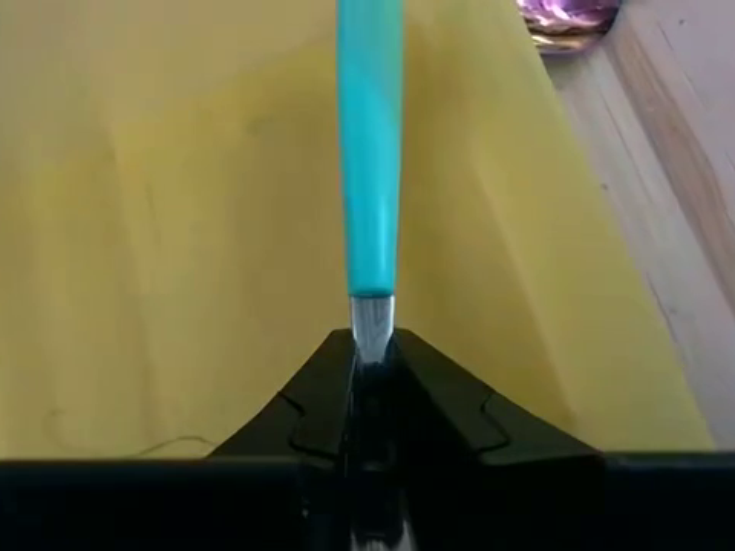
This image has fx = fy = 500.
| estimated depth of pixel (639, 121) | 15.5 cm. |
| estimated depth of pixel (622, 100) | 15.7 cm. |
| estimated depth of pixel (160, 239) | 18.5 cm. |
